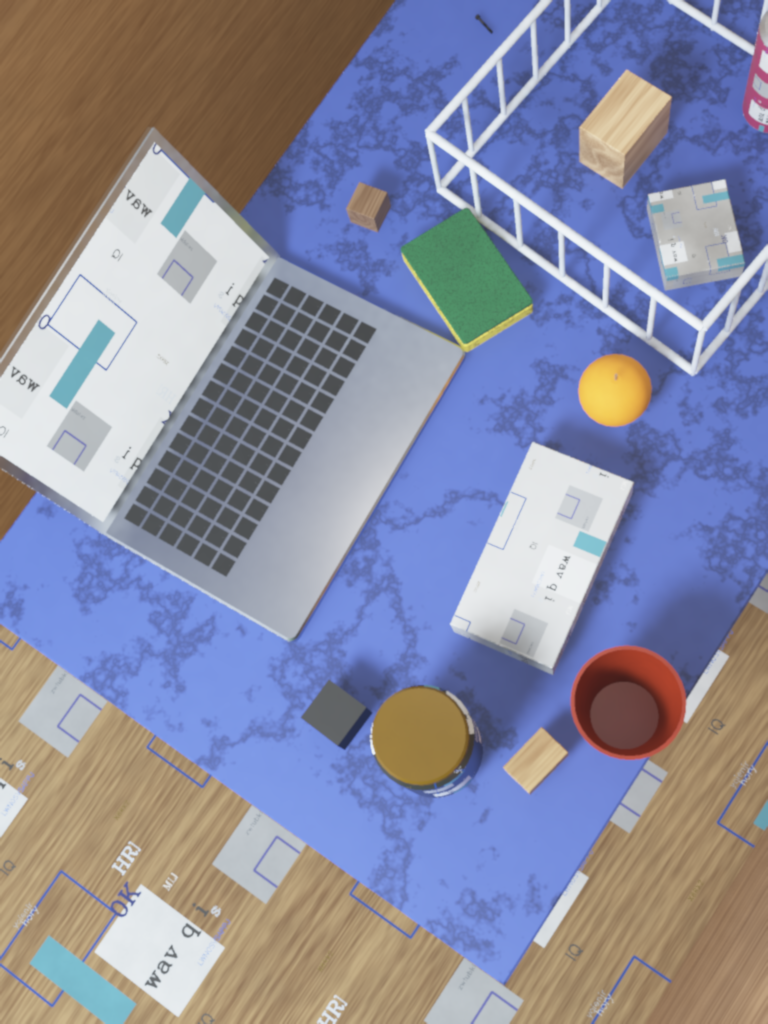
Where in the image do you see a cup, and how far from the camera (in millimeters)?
[628, 702], 1177 millimeters

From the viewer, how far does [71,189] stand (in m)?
1.552

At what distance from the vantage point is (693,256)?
1.242m

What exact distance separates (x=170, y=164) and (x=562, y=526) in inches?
17.81

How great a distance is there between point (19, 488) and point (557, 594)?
89.6 centimetres

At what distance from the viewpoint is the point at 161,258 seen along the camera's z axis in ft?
4.004

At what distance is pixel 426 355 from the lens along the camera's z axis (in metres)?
1.270

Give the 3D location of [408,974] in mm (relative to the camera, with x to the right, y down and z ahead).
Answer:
(33, 621, 1893)

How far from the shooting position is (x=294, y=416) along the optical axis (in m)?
1.271

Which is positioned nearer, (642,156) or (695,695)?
(642,156)

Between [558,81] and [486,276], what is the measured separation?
0.220 metres

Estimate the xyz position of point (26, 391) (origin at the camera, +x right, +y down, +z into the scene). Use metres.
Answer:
(-0.295, -0.100, 1.164)

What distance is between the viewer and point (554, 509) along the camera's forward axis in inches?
46.89

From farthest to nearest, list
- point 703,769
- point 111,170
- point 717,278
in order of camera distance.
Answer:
point 703,769
point 111,170
point 717,278

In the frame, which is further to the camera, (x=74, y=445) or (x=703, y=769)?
(x=703, y=769)

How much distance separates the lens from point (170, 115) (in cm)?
164.2

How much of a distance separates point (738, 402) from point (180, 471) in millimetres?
499

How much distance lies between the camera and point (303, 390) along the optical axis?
1276 millimetres
